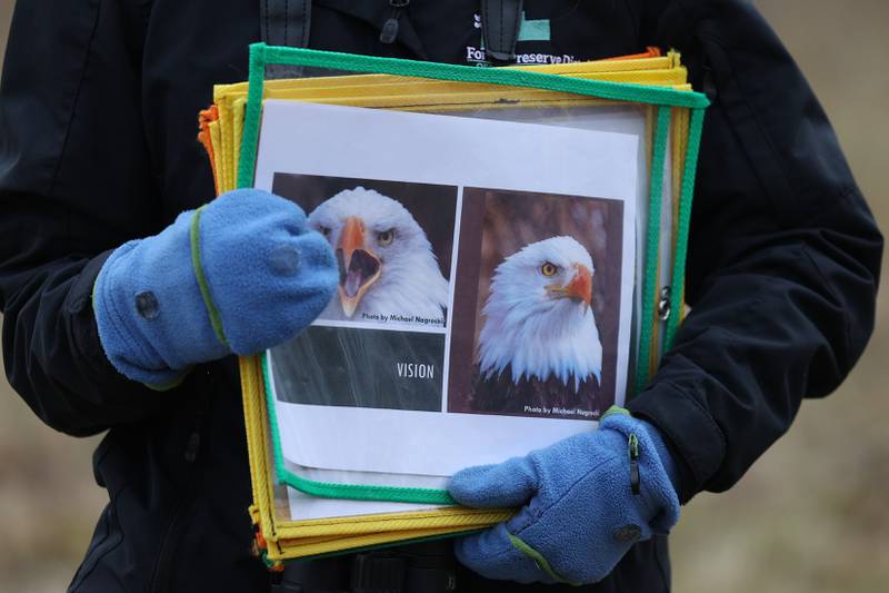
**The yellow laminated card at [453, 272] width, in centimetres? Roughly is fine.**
29 centimeters

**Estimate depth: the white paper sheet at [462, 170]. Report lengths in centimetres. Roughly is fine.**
116 centimeters

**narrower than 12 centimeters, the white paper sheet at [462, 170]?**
no

